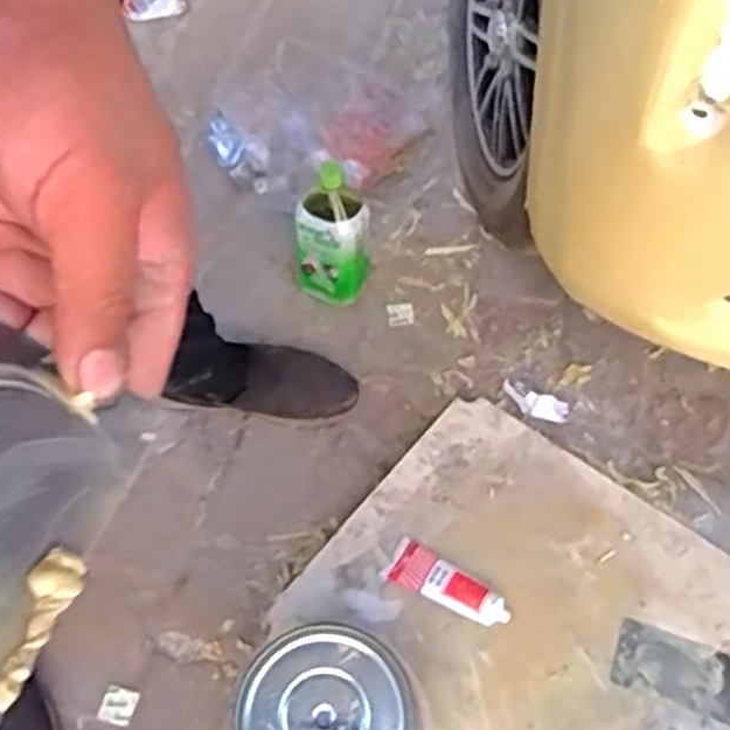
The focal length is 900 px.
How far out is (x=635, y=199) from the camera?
0.752 meters

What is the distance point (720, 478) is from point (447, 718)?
17.70 inches

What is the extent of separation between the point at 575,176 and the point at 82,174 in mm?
631

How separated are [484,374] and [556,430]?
0.391 ft

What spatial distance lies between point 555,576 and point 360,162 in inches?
24.63

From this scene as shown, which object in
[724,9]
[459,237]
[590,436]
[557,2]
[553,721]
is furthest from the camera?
[459,237]

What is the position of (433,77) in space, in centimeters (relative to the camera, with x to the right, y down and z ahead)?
(11.4, -47.6, 149.5)

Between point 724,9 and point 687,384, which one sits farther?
point 687,384

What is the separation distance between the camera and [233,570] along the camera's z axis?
1001mm

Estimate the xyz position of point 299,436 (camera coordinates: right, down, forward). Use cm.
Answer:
(-8.0, 8.8, 109.9)

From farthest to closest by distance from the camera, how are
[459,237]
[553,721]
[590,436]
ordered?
[459,237]
[590,436]
[553,721]

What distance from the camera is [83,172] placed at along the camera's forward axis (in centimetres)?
24.7

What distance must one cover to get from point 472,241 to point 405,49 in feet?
1.476

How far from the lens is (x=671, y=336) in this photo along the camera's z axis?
32.84 inches

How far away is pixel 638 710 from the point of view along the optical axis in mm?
903

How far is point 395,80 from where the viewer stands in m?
1.479

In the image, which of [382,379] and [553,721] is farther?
[382,379]

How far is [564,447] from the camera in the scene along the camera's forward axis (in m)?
1.071

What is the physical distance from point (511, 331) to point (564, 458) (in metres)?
0.206

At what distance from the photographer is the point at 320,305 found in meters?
1.200

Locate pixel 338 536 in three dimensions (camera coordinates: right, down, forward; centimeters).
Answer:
(-3.0, 19.3, 100.7)

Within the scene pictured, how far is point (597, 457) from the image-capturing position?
107.4 cm

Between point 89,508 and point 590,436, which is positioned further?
point 590,436
